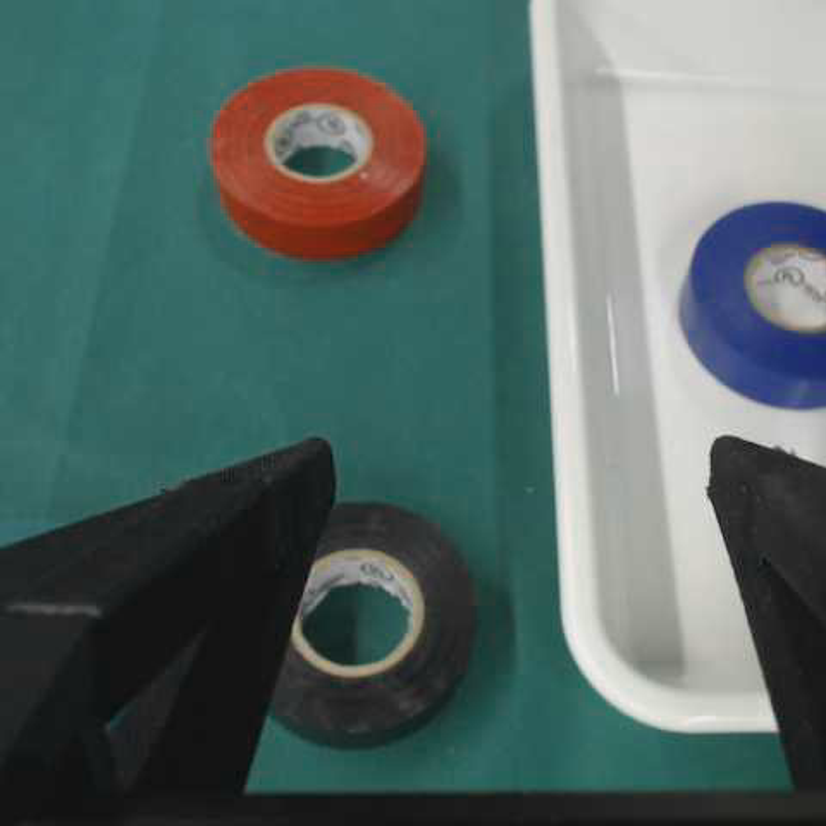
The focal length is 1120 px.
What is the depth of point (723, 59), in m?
0.431
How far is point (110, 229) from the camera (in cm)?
36.9
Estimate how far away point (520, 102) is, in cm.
42.2
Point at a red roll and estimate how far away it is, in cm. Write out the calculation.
Location: (346, 214)
Endpoints: (212, 164), (424, 164)
Span in pixels = 424 − 212 = 212 px
Actual span ≈ 6.9 cm
Distance = focal length × actual span / span in pixels = 1120 × 6.9 / 212 = 36.5 cm
